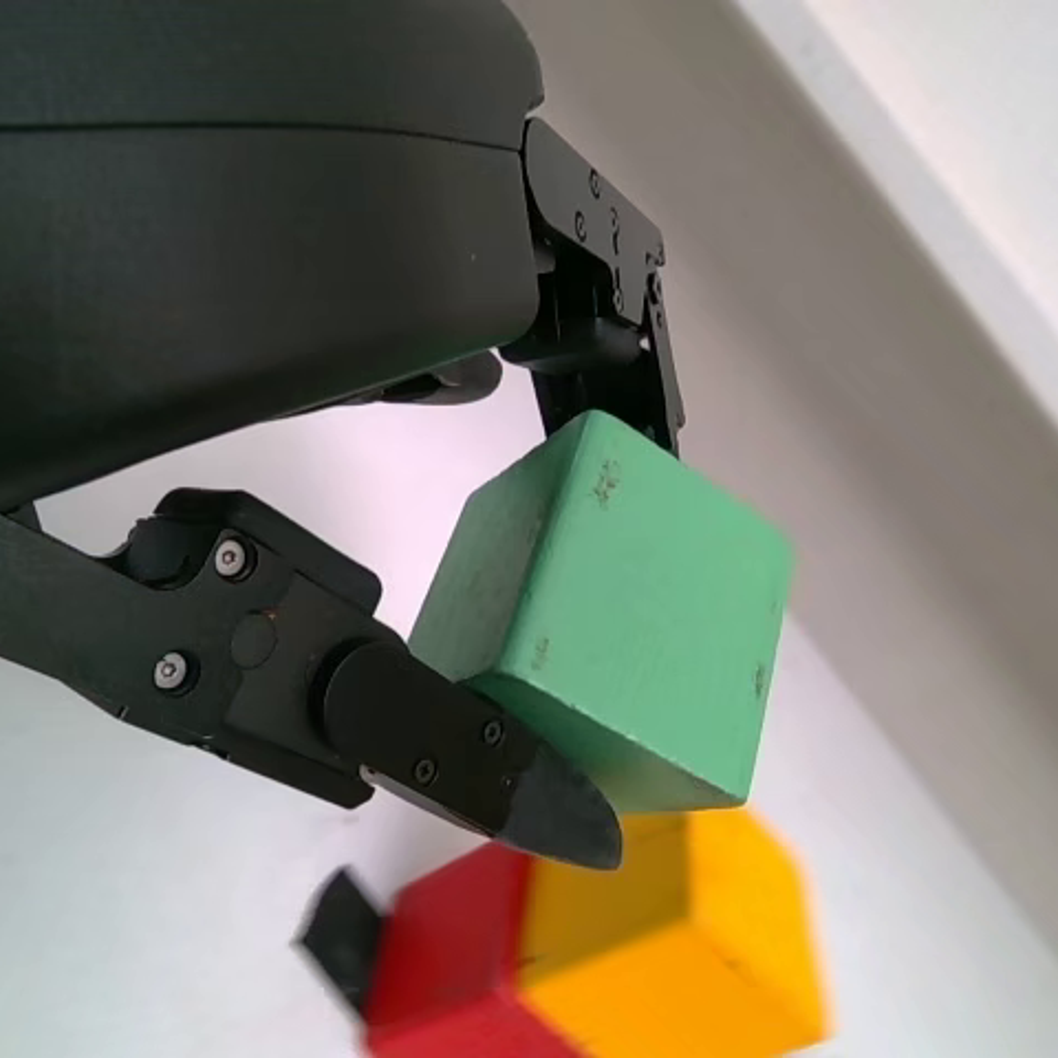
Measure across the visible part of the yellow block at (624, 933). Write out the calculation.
True size ≈ 6.1 cm
Opposite edges: (523, 933), (810, 933)
Size in the image = 810 - 523 = 287 px
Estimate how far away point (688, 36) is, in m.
0.51
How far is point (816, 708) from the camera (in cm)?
59.6
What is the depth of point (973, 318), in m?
0.54
